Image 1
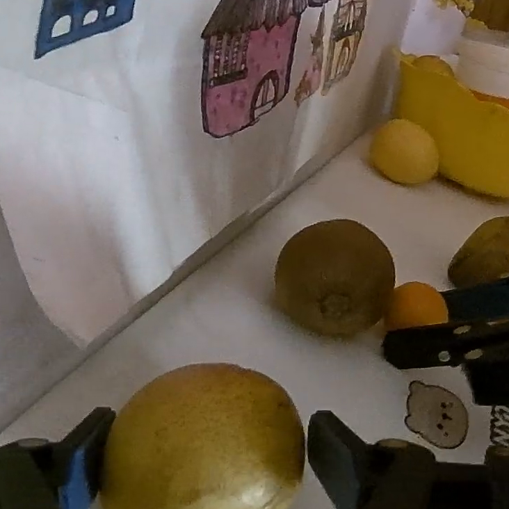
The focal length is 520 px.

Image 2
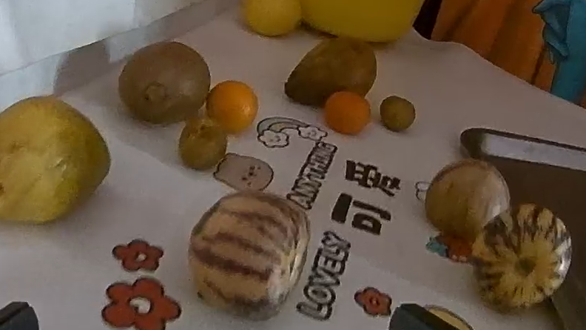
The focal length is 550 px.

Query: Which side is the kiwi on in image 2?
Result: left
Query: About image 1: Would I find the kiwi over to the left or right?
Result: right
